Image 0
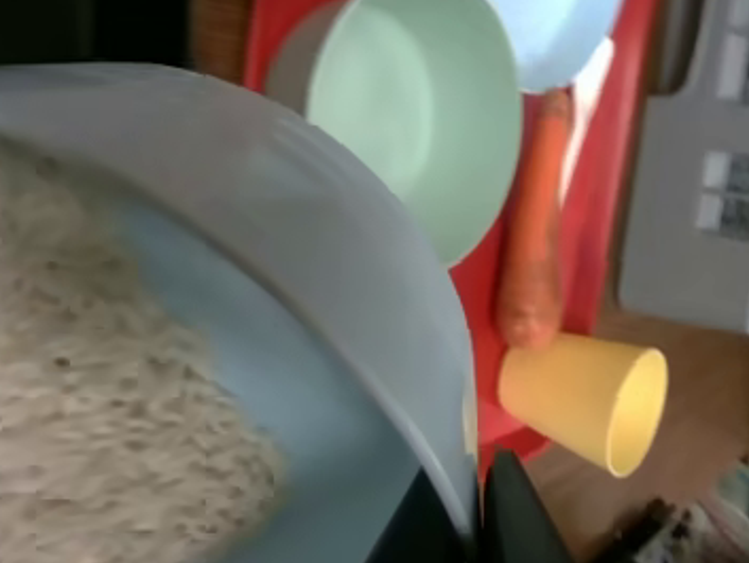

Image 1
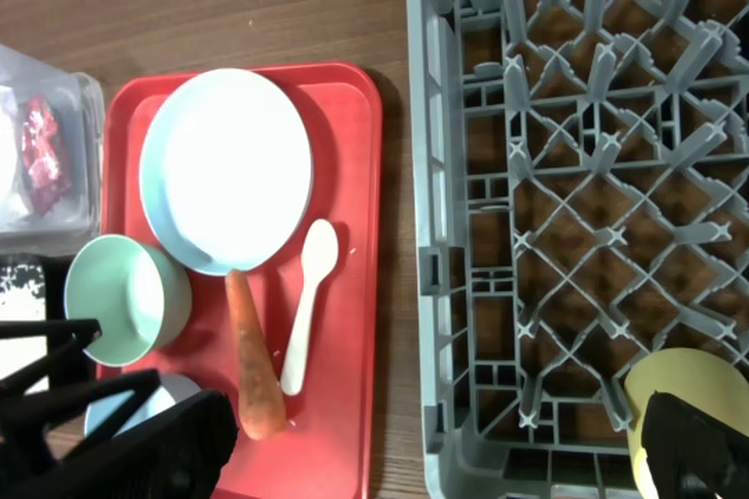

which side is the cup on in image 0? right
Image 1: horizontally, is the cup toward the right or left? left
